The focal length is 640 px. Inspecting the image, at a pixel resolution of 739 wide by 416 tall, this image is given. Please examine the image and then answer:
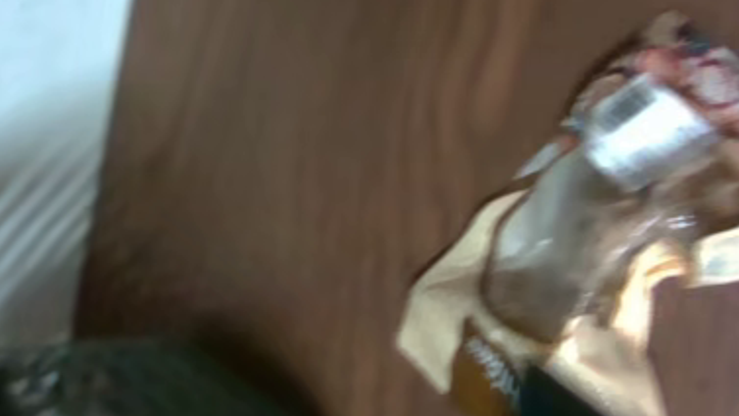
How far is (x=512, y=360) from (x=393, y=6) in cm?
21.4

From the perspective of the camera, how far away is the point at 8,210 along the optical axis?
19.90 inches

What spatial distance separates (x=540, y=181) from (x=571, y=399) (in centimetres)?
27.8

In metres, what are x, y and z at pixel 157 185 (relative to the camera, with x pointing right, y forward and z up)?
(-0.179, 0.520, 0.019)

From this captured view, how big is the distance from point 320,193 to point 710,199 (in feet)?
0.73

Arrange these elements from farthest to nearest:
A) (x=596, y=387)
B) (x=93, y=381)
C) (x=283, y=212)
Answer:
(x=283, y=212), (x=93, y=381), (x=596, y=387)

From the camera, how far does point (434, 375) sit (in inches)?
15.28

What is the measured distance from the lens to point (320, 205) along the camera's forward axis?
1.404ft

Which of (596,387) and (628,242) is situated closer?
(628,242)

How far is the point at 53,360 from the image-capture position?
38.0 centimetres

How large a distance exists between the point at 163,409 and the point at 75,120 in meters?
0.28

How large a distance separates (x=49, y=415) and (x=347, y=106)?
25.3cm

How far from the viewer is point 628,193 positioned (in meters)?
0.29

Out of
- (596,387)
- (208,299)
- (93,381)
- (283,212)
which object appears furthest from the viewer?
(208,299)

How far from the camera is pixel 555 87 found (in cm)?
34.2

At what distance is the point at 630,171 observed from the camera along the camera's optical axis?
11.54 inches

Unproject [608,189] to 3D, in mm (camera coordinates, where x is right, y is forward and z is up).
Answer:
(110, 319, 9)

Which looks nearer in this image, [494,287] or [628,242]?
[628,242]

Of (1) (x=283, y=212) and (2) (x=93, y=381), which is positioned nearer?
(2) (x=93, y=381)

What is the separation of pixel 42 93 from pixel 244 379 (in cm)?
28.7

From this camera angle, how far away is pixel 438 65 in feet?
1.23

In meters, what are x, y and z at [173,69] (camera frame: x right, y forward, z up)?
(-0.161, 0.503, 0.114)

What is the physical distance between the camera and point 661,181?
0.936ft
